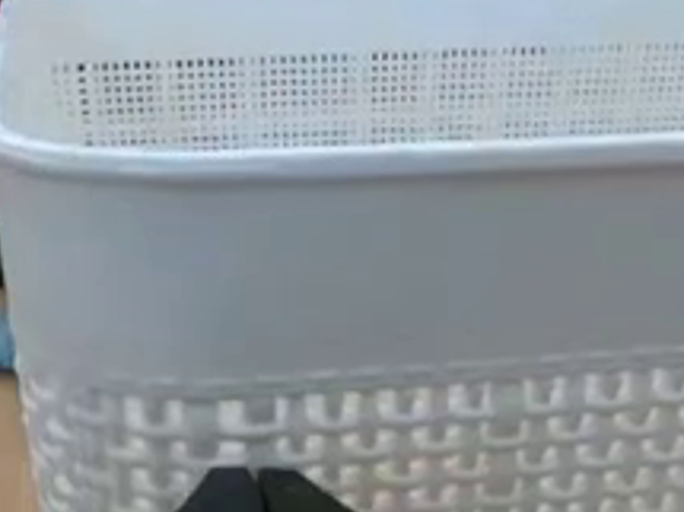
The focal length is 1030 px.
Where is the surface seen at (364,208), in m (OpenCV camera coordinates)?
(0.002, -0.005, 0.114)

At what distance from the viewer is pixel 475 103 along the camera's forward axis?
398mm

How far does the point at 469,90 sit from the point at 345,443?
0.288 m

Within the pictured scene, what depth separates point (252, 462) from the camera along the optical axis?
121 mm

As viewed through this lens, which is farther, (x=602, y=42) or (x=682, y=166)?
(x=602, y=42)

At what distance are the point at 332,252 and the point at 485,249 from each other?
0.018 meters

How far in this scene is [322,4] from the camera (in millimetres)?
375

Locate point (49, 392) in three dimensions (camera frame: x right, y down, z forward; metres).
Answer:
(-0.036, 0.017, 0.120)

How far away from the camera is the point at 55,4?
0.342m

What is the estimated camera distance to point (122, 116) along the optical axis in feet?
1.173

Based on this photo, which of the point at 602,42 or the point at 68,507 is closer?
the point at 68,507

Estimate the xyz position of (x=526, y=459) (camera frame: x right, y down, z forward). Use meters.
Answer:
(0.022, 0.025, 0.132)

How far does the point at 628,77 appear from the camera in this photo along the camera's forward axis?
1.353ft

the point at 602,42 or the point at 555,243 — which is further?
the point at 602,42

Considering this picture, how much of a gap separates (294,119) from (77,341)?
0.889 ft

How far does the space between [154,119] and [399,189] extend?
26.0 cm

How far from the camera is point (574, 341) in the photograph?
127 millimetres

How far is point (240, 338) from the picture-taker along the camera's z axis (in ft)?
0.378

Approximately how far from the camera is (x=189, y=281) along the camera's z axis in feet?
0.365

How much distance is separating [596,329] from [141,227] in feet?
0.181

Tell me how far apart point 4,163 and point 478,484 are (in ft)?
0.229
